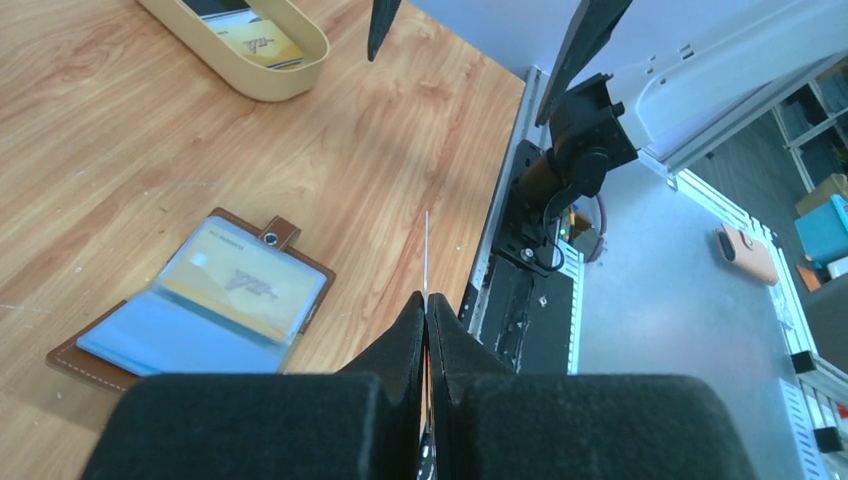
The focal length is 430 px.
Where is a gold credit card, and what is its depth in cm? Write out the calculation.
Position in the image: (242, 279)
Edges: (182, 248), (308, 313)
Size in the image = √((308 − 182)² + (313 − 248)²) = 142 px
Actual size ≈ 9.4 cm
Depth = focal length × actual size / size in the image = 430 × 9.4 / 142 = 28.5 cm
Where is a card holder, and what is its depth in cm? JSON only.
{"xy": [72, 360], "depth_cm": 20.5}
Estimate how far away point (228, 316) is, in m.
0.28
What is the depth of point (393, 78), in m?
0.51
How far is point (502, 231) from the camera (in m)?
0.45
